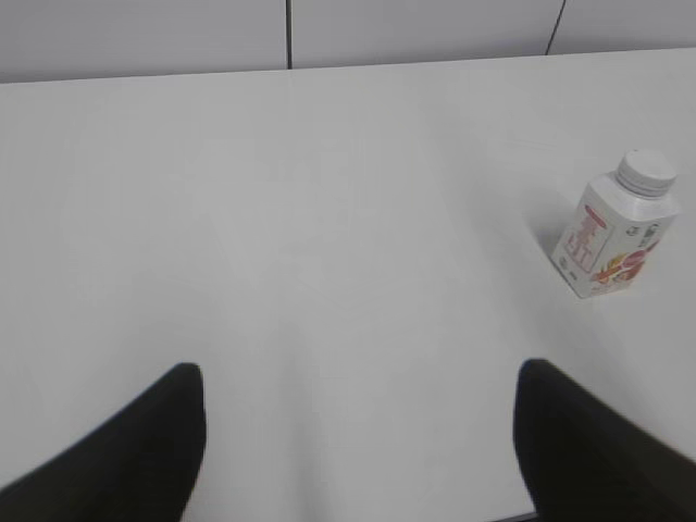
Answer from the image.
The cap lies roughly 34.5 cm from the fingertips.
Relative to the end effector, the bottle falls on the right.
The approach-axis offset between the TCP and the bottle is 27.6 cm.
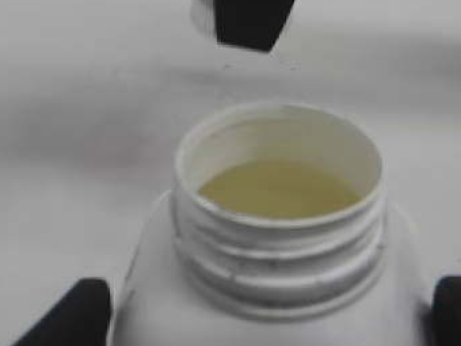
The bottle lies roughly 3.9 cm from the fingertips.
